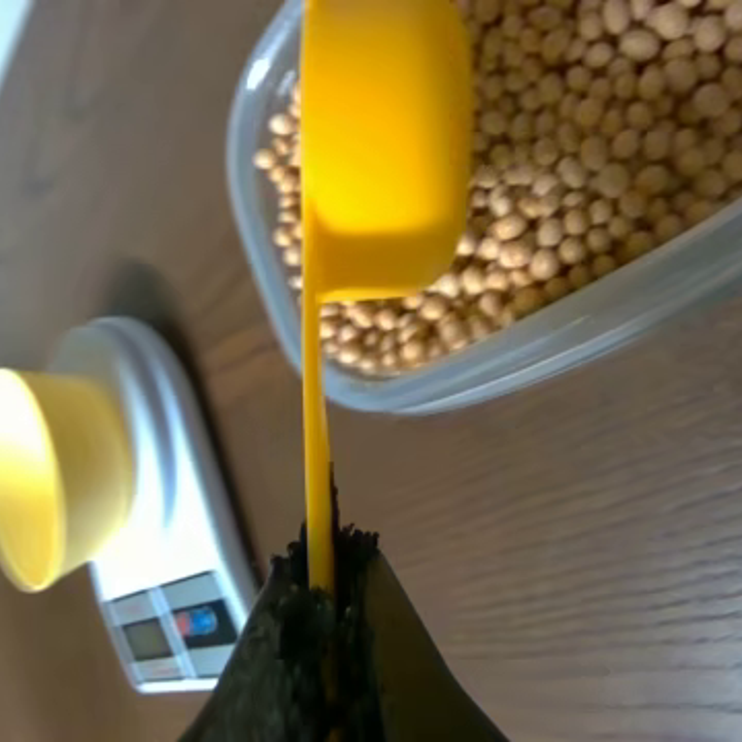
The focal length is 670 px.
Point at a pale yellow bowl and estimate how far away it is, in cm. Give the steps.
Position in the image: (50, 440)
Opposite edges: (52, 376), (52, 582)
Apparent size = 582 - 376 = 206 px
Real size ≈ 10.3 cm
Distance from the camera = focal length × real size / apparent size = 670 × 10.3 / 206 = 33.5 cm
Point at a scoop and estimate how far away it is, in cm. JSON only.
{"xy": [384, 58], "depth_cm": 11.4}
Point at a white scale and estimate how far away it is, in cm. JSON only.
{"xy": [174, 576], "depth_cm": 36.6}
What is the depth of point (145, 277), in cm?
40.0
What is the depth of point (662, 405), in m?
0.193
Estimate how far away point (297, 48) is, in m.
0.188
